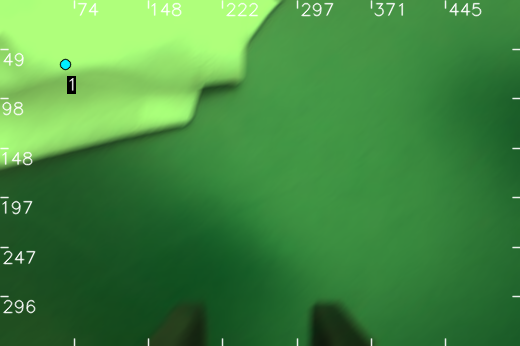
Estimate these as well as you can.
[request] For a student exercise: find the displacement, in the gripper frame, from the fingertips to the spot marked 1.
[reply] 79 millimeters to the left, 45 millimeters up and 129 millimeters forward to reach the spot marked 1.
